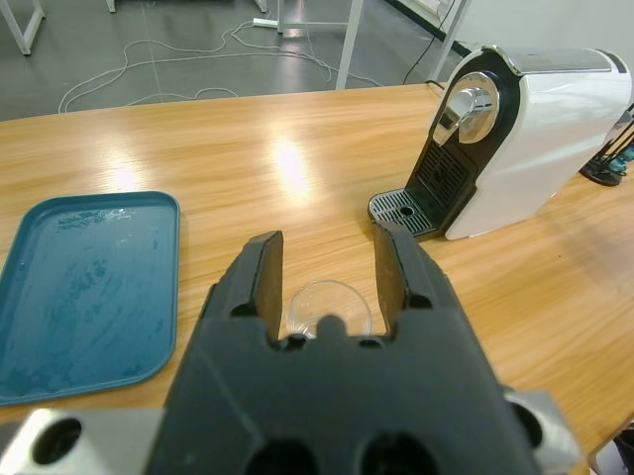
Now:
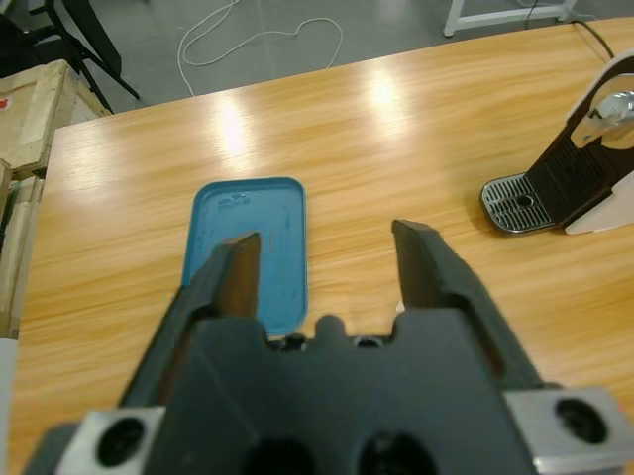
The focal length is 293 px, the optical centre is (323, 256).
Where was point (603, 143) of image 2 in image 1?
[460, 140]
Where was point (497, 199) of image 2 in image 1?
[383, 210]
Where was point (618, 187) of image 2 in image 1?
[480, 181]
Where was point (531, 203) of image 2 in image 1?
[412, 212]
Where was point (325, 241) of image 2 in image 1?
[204, 261]
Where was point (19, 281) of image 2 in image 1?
out of view
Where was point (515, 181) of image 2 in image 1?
[396, 195]
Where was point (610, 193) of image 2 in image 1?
[475, 188]
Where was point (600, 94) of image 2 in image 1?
[452, 95]
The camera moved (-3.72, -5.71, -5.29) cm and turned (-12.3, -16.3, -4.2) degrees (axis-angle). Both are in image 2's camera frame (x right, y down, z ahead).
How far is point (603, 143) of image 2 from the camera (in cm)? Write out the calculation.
Match in image 1: (460, 140)
Lens distortion: too large to triangulate
Estimated depth ≈ 27.5 cm
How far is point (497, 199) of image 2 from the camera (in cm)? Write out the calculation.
Match in image 1: (383, 210)
Lens distortion: small
Corrected for the turn = (383, 210) rotated by (12.3, 16.3, 4.2) degrees = (492, 141)
Shift in y = 141 - 199 = -58 px
Pixels from centre = 141 - 256 = -115 px
Depth = (focal length * move down - pixels from centre * move ahead) / shift = (293 * (-5.71) - (-115) * (-5.29)) / (-58) = (-1673.03 - 608.35) / (-58) = -2281.38 / (-58) = 39.3 cm
